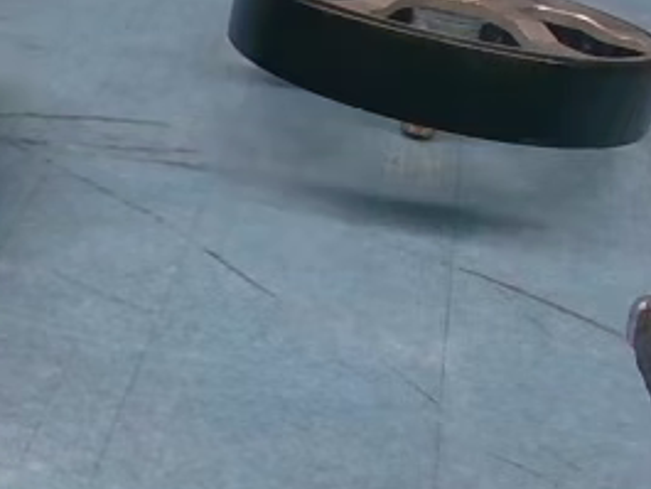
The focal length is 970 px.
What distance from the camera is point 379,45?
0.187 meters

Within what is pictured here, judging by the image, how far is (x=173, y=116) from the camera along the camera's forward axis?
218 mm

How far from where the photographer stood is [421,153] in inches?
8.54

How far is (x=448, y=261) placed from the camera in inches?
7.49

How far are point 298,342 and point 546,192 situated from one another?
0.231ft

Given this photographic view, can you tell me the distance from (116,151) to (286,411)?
7.8cm

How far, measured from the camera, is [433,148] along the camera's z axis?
21.9cm

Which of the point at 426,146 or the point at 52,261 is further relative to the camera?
the point at 426,146

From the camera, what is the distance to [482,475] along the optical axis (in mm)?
153

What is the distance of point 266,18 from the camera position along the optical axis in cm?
19.6

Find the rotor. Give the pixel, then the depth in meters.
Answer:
(450, 43), 0.185 meters

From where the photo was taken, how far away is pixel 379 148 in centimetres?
21.7

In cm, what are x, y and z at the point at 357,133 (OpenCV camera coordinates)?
(0.7, -2.5, 22.1)

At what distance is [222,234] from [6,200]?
0.044 metres

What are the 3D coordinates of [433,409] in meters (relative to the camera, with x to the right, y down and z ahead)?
(0.017, 0.027, 0.162)

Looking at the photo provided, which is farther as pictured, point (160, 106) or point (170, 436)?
point (160, 106)

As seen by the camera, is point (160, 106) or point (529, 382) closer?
point (529, 382)

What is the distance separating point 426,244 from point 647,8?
133mm
